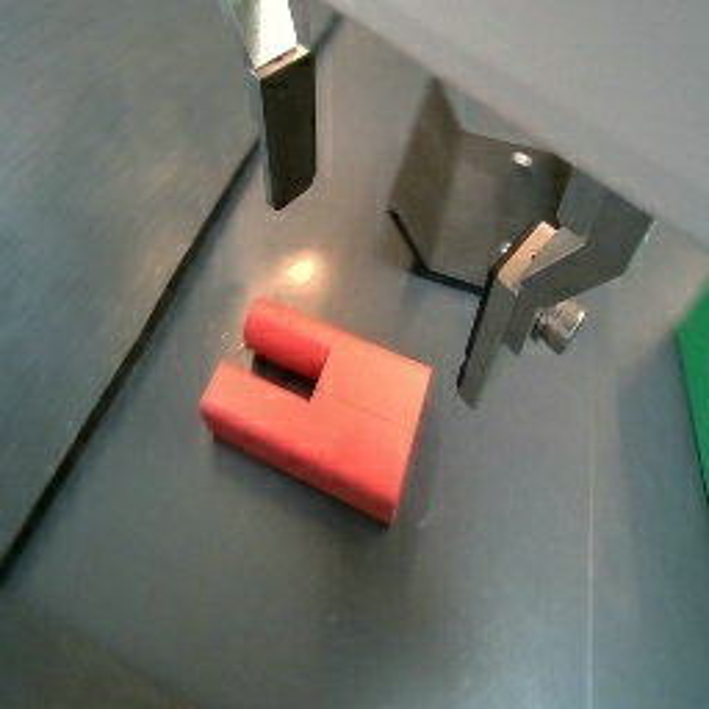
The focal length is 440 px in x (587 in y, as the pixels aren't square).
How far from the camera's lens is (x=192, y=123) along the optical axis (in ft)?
0.967

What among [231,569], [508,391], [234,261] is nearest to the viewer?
[231,569]

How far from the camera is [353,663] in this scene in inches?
7.05

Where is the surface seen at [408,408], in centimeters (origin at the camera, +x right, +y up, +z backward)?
(2.9, -1.8, -20.6)

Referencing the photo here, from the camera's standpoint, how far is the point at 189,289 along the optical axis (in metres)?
0.275

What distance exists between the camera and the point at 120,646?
0.183 m

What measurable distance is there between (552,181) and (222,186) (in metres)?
0.232

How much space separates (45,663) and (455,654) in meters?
0.161

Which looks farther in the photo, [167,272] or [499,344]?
[167,272]

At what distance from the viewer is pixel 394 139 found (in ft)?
1.128

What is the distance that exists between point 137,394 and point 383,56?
316 mm

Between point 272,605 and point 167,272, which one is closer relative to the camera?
point 272,605

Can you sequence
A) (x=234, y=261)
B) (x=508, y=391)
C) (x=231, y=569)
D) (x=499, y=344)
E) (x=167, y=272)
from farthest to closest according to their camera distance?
(x=234, y=261) > (x=167, y=272) > (x=508, y=391) > (x=231, y=569) > (x=499, y=344)

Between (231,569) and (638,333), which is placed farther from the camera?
(638,333)

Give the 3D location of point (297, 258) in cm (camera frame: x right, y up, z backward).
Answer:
(-3.2, 4.8, -28.5)

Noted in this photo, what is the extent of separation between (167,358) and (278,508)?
0.098m

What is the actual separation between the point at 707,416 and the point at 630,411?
33mm

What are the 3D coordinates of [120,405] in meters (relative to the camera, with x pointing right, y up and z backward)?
(-0.124, -0.020, -0.237)

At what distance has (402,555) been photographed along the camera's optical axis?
0.652ft

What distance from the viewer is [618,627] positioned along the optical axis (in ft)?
0.602

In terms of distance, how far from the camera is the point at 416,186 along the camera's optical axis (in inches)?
10.75

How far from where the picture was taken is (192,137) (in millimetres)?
293

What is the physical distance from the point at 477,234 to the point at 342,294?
3.74 inches
